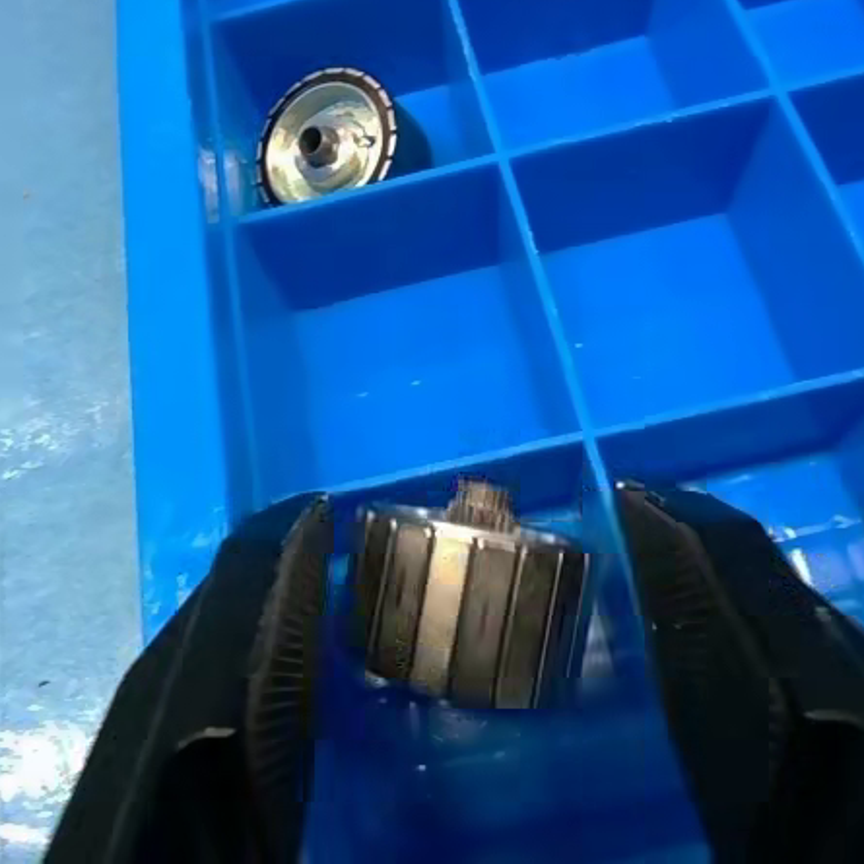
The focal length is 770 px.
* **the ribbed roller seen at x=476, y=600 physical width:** 1.3in.
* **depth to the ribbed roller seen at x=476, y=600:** 4.1in.
